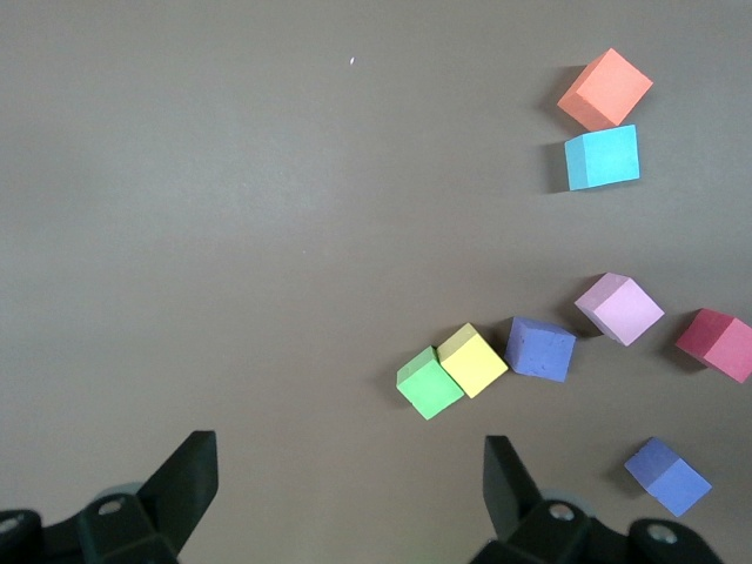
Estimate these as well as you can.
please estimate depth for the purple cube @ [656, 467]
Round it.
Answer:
59 centimetres.
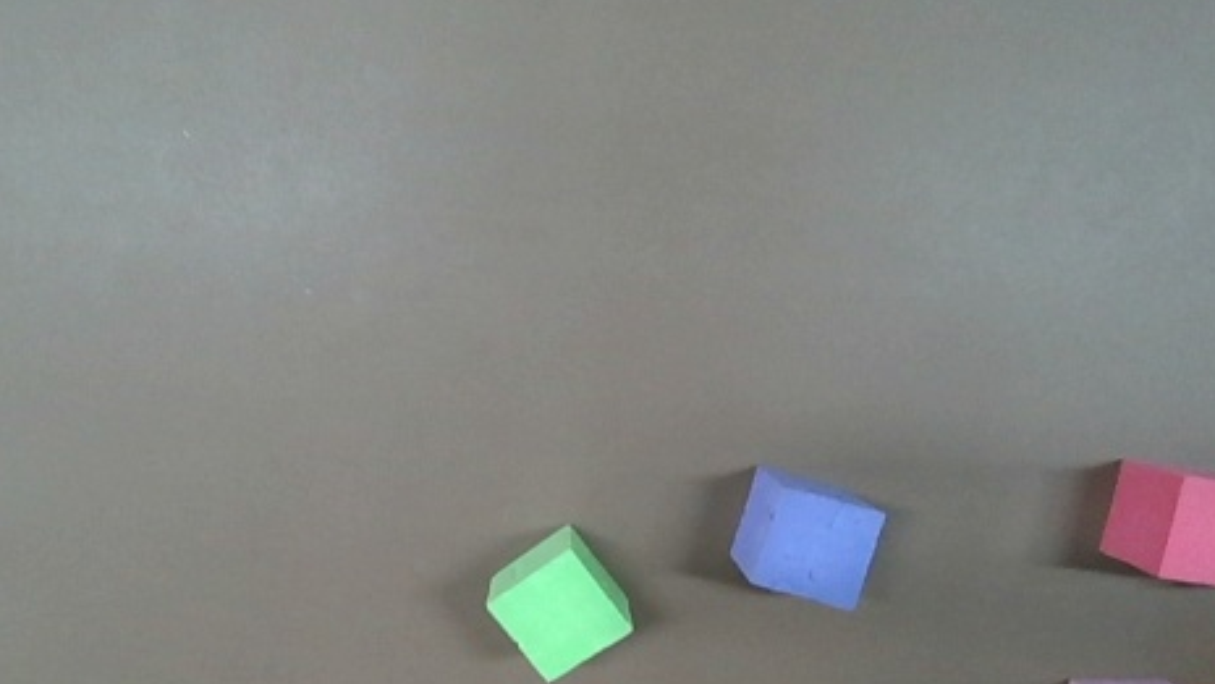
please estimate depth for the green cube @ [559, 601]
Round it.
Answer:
57 centimetres.
